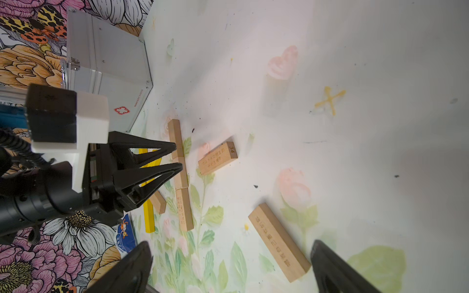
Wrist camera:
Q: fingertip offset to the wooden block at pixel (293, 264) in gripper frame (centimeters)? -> right by 6.4 centimetres / down by 8.2 centimetres / forward by 4.1 centimetres
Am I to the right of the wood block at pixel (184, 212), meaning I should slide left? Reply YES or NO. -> YES
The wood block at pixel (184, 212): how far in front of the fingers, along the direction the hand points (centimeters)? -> 17.3 centimetres
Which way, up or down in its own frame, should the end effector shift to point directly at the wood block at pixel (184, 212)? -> down
